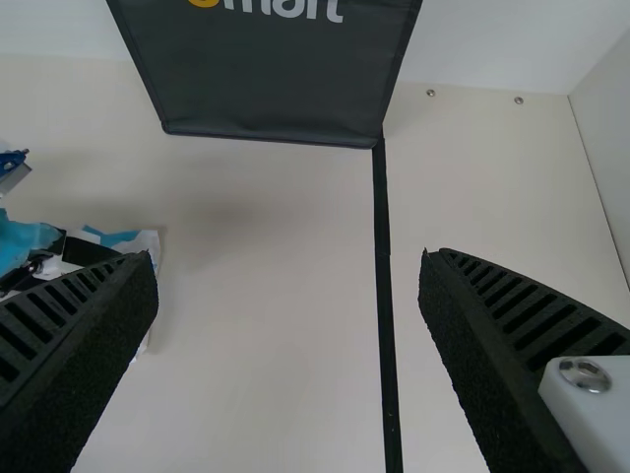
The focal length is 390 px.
The surface at (435, 216) or the surface at (122, 457): which one is nearer the camera? Answer in JSON.
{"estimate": "surface at (122, 457)"}

How much farther into the scene does the surface at (358, 244) lie than the surface at (582, 439)? [metres] A rough figure will do. Answer in JSON.
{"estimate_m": 0.43}

Now determine: the surface at (395, 109) or the surface at (94, 443), which is farther from the camera? Answer in JSON.
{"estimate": "surface at (395, 109)"}

Give the 3D distance separating the surface at (395, 109) and the surface at (582, 439). [metres] A rough figure will do. Answer in JSON.
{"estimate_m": 0.57}

